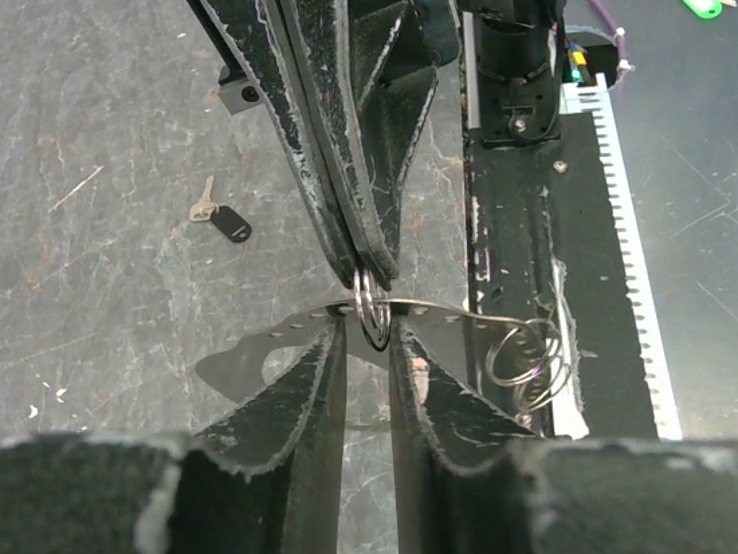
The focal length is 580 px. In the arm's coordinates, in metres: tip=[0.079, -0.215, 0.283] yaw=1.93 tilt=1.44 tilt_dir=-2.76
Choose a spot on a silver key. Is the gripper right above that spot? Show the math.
Silver key: pixel (203, 208)
Spot straight below the gripper: (365, 326)
Gap right in the picture ≈ -0.206 m
Gap up in the picture ≈ 0.260 m
Picture right, in the arm's axes = (cos(yaw), sin(yaw)) = (cos(1.93), sin(1.93)) = (-0.352, 0.936)
Picture up, in the arm's axes = (-sin(yaw), cos(yaw)) = (-0.936, -0.352)
Move = gap right * picture right + gap up * picture up = -0.206 * (-0.352, 0.936) + 0.260 * (-0.936, -0.352) = (-0.171, -0.284) m
New position = tip + move = (0.079, -0.215) + (-0.171, -0.284) = (-0.092, -0.499) m
Length of the move = sqrt((-0.171)^2 + (-0.284)^2) = 0.332 m
Lined up (within 0.02 m)? 0.332 >= 0.02, so no
